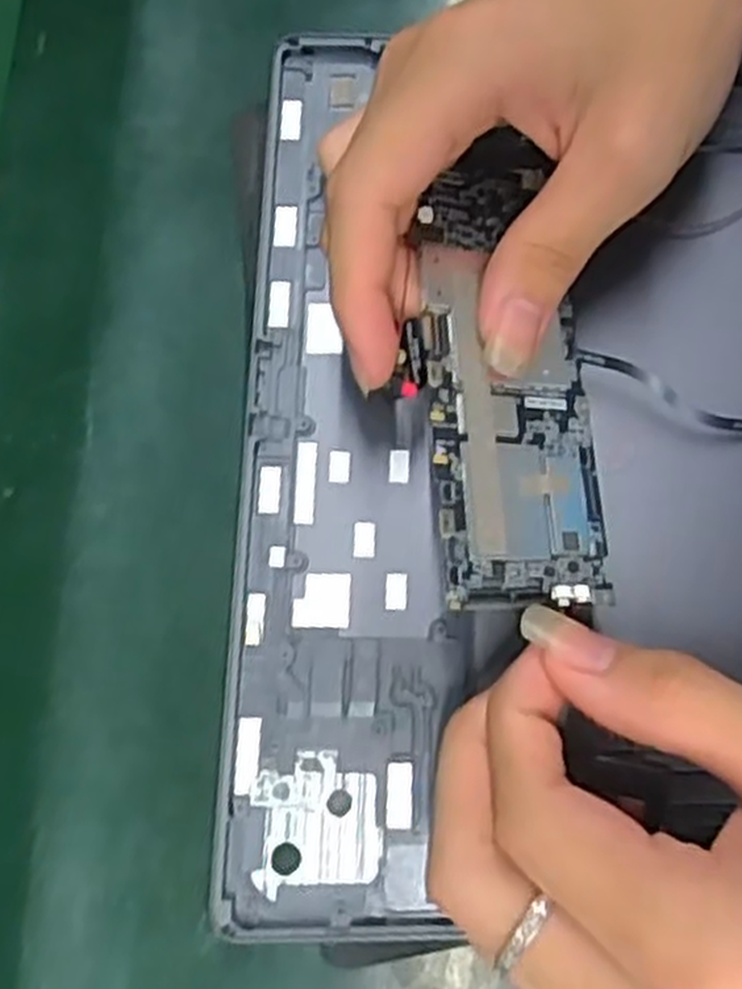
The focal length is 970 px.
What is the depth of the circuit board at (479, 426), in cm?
25.5
